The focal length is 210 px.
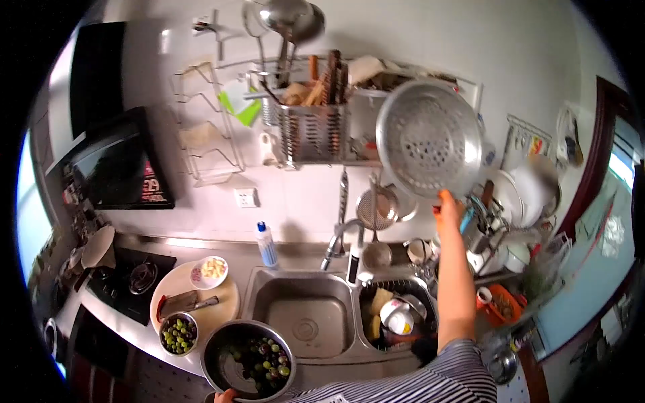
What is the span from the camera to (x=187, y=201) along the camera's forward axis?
0.72m

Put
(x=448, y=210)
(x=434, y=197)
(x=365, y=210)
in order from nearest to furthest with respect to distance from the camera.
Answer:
(x=448, y=210), (x=434, y=197), (x=365, y=210)

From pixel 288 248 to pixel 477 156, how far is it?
81.5 cm

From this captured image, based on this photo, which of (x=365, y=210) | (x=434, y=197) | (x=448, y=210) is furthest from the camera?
(x=365, y=210)

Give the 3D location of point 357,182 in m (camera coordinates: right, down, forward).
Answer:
(0.072, -0.082, 0.602)

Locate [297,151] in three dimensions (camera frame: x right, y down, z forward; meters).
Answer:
(-0.084, -0.138, 0.465)

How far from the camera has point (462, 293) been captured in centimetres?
31.3

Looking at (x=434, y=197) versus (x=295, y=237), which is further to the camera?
(x=295, y=237)

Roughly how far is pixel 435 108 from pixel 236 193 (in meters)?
0.71

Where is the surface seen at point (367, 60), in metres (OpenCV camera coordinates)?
(0.081, -0.347, 0.382)

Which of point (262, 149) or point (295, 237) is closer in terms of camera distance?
point (262, 149)

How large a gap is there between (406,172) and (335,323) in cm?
83.8

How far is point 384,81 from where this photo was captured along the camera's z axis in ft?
1.39

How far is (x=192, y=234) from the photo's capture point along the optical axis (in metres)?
0.79

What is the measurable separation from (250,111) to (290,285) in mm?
714

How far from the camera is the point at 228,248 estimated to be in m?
0.81

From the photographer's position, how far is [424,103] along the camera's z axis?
40.3 centimetres

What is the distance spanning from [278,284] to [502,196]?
1.03 meters

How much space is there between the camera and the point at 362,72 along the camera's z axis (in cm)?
38.1

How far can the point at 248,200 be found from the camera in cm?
75.1

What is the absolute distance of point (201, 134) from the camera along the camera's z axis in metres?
0.52

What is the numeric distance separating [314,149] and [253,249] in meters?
0.56
